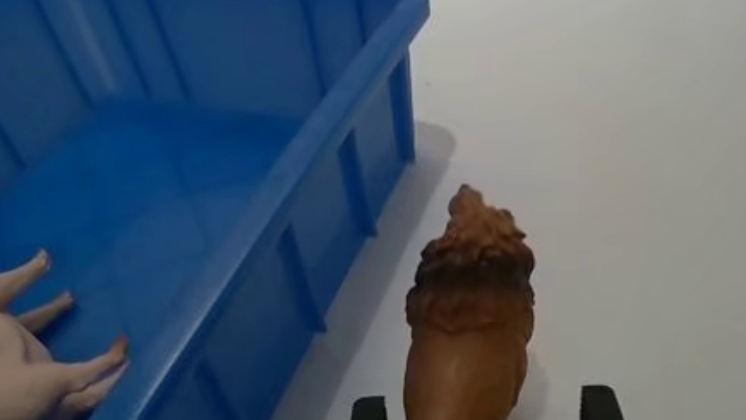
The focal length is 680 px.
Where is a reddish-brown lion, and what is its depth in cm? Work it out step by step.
Pixel: (469, 330)
Opposite edges: (405, 371), (523, 384)
Apparent span = sqrt((523 - 405)^2 + (384 - 371)^2) = 119 px
Real span: about 3.1 cm
Depth = focal length * real span / apparent span = 680 * 3.1 / 119 = 17.7 cm
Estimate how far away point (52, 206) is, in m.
0.277
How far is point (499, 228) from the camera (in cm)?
17.1
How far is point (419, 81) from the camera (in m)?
0.343
